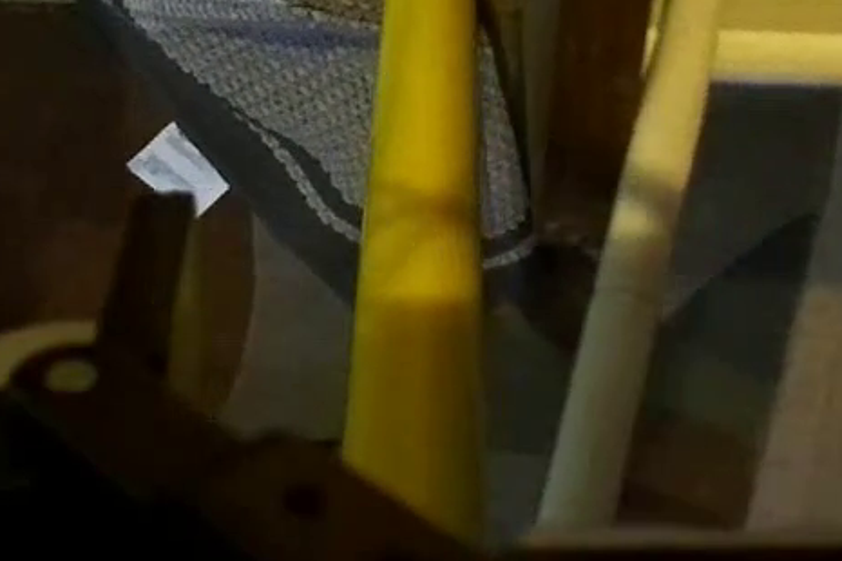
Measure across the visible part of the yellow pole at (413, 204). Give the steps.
True span ~ 5.7 cm
Edge pixels: (366, 205), (477, 204)
Span in pixels = sqrt((477 - 366)**2 + (205 - 204)**2) = 111 px
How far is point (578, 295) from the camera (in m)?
1.504
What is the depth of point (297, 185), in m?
1.433
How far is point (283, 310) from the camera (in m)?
1.581
